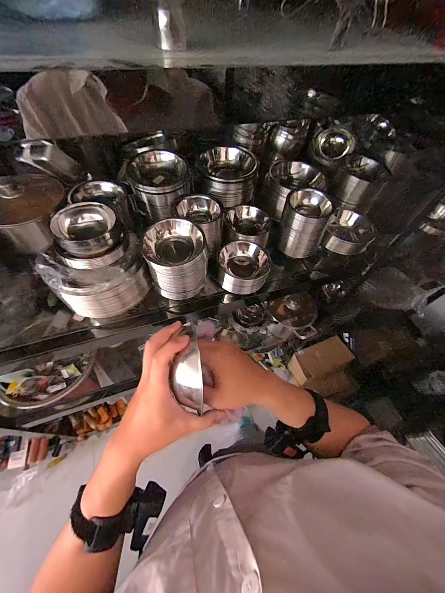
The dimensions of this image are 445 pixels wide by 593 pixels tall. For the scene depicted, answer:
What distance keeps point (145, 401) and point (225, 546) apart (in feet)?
0.515

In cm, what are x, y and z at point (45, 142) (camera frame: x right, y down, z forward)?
(-42.4, -36.9, 56.3)

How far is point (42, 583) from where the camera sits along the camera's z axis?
0.830 ft

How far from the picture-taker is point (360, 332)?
1320 millimetres

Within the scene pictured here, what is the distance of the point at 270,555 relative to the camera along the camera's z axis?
0.197 m

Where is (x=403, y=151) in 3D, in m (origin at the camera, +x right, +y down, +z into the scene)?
(0.670, -0.535, 0.869)

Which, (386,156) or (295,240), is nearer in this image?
(295,240)

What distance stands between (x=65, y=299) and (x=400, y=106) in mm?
1241

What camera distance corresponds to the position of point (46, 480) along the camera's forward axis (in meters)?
1.239

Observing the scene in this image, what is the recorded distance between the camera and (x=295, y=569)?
182mm

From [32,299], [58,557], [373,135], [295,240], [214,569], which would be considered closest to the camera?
[214,569]

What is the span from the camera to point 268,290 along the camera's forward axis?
1.020m

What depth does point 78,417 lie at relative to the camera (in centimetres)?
122.9

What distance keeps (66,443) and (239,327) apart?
111.4 cm

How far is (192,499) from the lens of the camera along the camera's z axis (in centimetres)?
33.1

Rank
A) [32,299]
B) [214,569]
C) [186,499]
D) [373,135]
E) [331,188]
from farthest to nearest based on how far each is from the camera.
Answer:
[373,135] → [32,299] → [331,188] → [186,499] → [214,569]

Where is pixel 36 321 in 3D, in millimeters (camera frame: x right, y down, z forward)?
(-715, 95, 901)

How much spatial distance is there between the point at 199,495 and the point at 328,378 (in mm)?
1248

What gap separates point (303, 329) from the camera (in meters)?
1.030

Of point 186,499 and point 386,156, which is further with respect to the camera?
point 386,156

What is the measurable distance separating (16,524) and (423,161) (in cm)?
240.5

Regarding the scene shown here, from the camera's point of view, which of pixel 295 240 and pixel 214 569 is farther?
pixel 295 240

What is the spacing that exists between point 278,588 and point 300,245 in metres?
0.635
